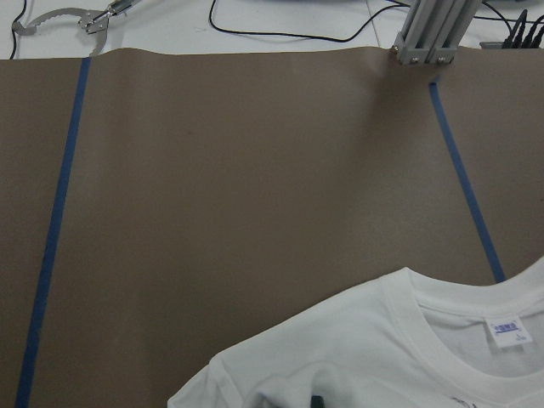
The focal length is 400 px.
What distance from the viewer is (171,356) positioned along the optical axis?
1.025 ft

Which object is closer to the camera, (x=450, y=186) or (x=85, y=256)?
(x=85, y=256)

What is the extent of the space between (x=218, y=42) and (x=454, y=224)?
1.498 feet

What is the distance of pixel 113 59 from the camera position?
1.490 ft

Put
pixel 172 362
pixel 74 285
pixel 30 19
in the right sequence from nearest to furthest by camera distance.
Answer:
pixel 172 362
pixel 74 285
pixel 30 19

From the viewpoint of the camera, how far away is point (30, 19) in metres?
0.63

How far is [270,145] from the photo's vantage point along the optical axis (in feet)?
1.35

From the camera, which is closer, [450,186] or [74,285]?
[74,285]

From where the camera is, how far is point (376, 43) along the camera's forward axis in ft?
2.12

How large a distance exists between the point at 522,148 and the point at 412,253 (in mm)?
186

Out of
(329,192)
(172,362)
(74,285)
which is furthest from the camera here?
(329,192)

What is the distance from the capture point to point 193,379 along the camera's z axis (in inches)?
11.96

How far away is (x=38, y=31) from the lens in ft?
2.03

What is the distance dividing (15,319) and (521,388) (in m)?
0.41

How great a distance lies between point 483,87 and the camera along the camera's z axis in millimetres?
463

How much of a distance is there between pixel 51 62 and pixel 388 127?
39.0 cm

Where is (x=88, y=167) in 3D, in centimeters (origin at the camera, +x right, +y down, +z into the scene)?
(-18.1, -3.8, 39.0)

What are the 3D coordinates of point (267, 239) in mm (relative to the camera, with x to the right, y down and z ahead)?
(-5, 30, 362)

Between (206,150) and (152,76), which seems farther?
(152,76)

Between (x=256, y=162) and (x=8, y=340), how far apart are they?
0.26m

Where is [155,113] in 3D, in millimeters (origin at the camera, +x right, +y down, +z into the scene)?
(-126, -100, 425)

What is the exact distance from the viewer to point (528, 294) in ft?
1.13

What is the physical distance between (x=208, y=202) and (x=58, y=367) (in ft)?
0.59
